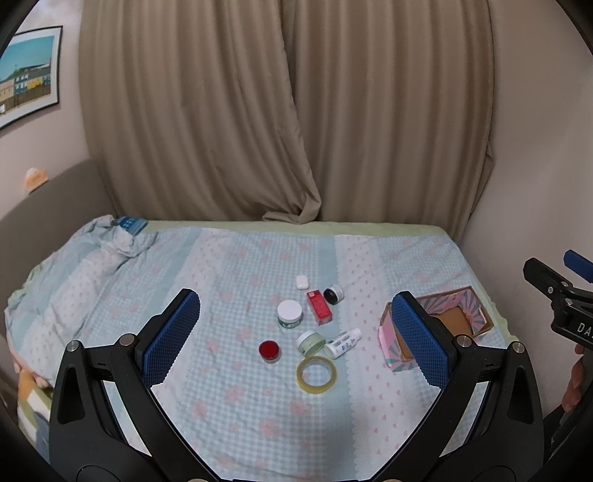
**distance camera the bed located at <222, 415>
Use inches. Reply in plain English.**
The camera is separated from the bed located at <222, 415> by 15.9 in.

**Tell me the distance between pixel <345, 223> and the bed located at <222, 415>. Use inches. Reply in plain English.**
The distance of pixel <345, 223> from the bed located at <222, 415> is about 37.6 in.

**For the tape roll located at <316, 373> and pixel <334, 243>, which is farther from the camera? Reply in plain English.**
Between the tape roll located at <316, 373> and pixel <334, 243>, the object deeper in the scene is pixel <334, 243>.

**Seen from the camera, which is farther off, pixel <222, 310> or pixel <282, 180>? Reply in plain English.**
Of pixel <222, 310> and pixel <282, 180>, the camera is farther from pixel <282, 180>.

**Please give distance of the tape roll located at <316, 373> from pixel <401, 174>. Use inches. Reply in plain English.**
The estimated distance from pixel <401, 174> to the tape roll located at <316, 373> is 35.5 in.

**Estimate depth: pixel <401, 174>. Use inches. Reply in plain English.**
The picture puts pixel <401, 174> at a depth of 38.1 in.

